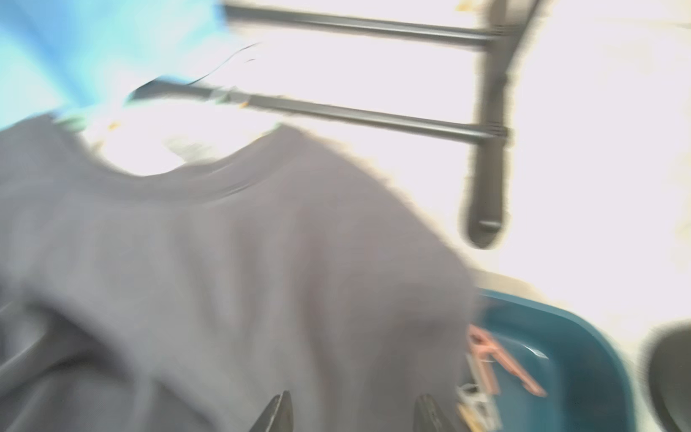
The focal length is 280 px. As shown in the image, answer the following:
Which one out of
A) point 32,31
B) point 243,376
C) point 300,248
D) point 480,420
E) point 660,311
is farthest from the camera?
point 32,31

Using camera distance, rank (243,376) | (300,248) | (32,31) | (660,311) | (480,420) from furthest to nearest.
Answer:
(32,31) → (660,311) → (480,420) → (300,248) → (243,376)

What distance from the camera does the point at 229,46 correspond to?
48.1cm

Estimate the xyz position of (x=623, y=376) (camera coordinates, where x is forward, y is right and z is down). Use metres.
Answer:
(0.181, 0.192, 0.102)

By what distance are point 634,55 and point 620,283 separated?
33.0 centimetres

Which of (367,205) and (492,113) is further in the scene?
(492,113)

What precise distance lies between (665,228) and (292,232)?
0.394m

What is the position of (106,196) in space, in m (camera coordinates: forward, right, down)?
(0.201, -0.164, -0.012)

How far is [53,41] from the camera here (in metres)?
0.390

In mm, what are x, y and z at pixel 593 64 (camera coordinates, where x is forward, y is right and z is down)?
(410, 346, -194)

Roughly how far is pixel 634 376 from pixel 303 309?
30.6cm

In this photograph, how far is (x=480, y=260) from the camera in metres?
0.295

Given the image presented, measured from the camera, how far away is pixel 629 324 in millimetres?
256

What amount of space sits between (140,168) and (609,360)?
1.176 ft

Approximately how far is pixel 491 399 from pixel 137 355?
0.879ft

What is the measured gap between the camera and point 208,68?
461 mm

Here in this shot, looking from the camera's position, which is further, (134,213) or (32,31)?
(32,31)

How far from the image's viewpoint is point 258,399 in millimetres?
145

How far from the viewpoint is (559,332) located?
21.6cm

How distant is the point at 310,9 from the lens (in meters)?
0.530

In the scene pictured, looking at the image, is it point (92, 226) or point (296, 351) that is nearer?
point (296, 351)

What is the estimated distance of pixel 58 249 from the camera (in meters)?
0.185

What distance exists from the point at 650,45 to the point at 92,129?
67.9 centimetres
